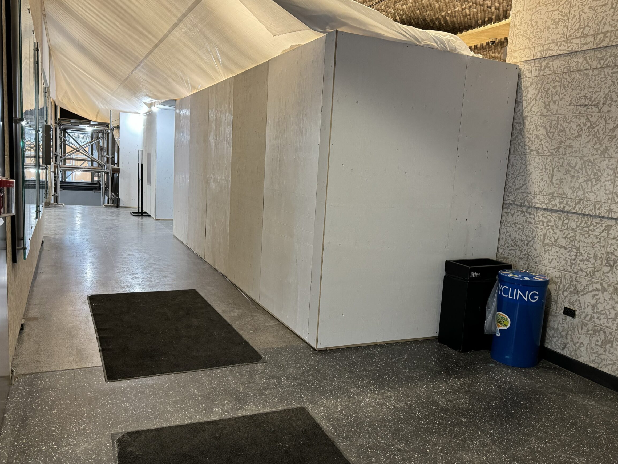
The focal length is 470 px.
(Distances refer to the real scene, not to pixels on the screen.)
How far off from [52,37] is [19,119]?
696 cm

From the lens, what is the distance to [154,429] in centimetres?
244

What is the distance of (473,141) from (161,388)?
3022 millimetres

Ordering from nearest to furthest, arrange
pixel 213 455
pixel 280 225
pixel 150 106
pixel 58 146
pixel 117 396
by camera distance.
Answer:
pixel 213 455
pixel 117 396
pixel 280 225
pixel 150 106
pixel 58 146

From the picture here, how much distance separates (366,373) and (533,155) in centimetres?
226

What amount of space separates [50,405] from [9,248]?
3.27ft

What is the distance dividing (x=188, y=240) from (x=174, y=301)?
9.77 ft

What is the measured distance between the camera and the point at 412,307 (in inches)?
153

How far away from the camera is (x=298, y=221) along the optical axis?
383 cm

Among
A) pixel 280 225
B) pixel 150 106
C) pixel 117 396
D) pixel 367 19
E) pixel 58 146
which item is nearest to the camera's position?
pixel 117 396

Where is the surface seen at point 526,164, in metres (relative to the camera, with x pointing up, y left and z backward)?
(0.56, -1.83, -3.94)

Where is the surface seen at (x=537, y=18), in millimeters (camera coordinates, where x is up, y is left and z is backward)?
(1743, -1871, -3840)

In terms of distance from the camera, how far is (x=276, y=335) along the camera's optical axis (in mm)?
3917

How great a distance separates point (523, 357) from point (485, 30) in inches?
162

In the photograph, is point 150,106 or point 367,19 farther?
point 150,106

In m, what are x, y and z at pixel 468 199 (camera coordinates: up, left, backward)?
(0.27, -1.35, -3.98)

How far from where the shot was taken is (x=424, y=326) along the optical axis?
13.0 ft

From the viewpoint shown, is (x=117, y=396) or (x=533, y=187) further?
(x=533, y=187)

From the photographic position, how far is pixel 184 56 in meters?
5.80

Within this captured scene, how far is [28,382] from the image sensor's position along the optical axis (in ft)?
9.45

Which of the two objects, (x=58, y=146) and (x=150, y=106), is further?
(x=58, y=146)

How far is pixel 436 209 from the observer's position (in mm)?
3867

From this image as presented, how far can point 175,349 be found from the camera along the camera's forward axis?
3530 mm
